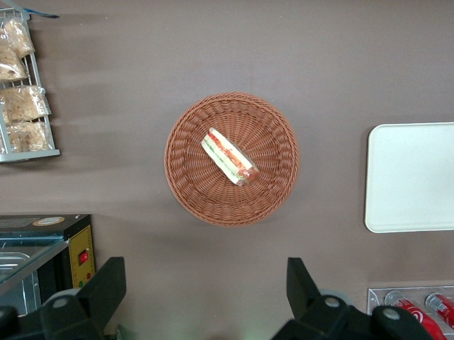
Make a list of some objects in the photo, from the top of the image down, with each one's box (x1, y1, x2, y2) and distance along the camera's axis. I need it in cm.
- gray wire rack: [0, 0, 60, 162], 56.5 cm
- bagged bread: [4, 18, 35, 59], 53.3 cm
- bagged bread: [0, 86, 50, 123], 55.1 cm
- brown wicker basket: [165, 93, 299, 226], 60.3 cm
- bagged bread: [6, 122, 52, 152], 55.6 cm
- white tray: [365, 123, 454, 233], 64.3 cm
- wrapped sandwich: [201, 128, 259, 186], 54.5 cm
- black toaster oven: [0, 215, 95, 314], 48.6 cm
- red soda can: [384, 290, 447, 340], 67.9 cm

